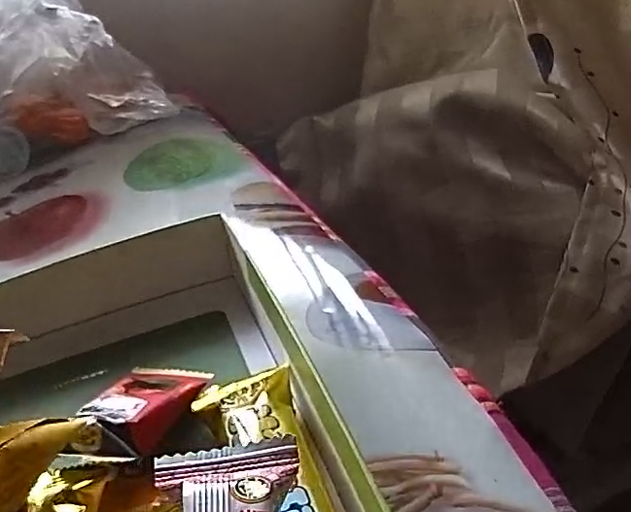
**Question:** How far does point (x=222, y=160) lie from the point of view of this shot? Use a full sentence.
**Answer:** From the lens, point (x=222, y=160) is about 41.3 centimeters away.

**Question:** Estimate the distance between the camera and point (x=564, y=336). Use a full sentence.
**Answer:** Judging by eye, point (x=564, y=336) is 49.0 centimeters from the camera.

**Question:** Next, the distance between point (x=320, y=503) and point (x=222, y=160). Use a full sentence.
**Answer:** Taking depth into account, point (x=320, y=503) and point (x=222, y=160) are 30.1 centimeters apart.

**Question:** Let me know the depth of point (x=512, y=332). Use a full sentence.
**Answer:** The camera sees point (x=512, y=332) at a depth of 52.4 centimeters.

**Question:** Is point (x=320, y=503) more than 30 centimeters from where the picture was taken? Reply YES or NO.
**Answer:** NO

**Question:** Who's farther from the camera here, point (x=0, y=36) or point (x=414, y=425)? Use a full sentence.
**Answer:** Between point (x=0, y=36) and point (x=414, y=425), the greater distance from the camera belongs to point (x=0, y=36).

